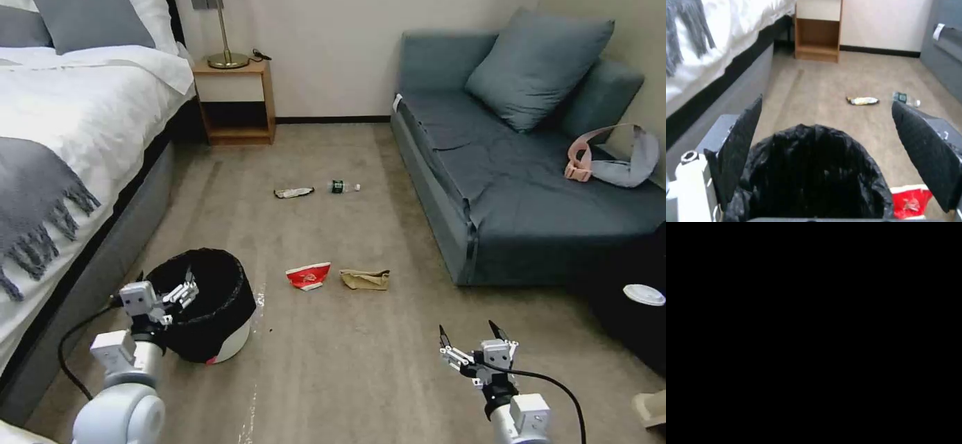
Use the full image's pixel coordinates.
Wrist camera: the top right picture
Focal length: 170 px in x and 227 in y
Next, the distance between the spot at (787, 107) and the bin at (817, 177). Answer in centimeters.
63.0 centimeters
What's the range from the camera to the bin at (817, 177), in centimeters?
42.6 centimeters
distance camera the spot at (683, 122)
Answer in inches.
19.5 inches
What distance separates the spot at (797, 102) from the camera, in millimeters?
1064 millimeters
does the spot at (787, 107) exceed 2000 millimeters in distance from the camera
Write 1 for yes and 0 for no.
0
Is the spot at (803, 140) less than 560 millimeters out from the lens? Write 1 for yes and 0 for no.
1
